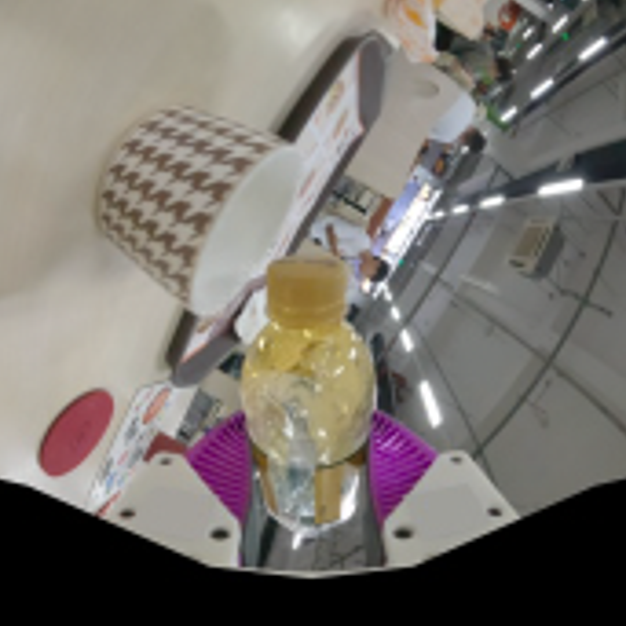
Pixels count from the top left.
camera depth of the surface at column 239, row 225 ... 10.8 centimeters
less depth (the surface at column 214, row 378 vs the surface at column 129, row 265) ... the surface at column 129, row 265
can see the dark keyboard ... no
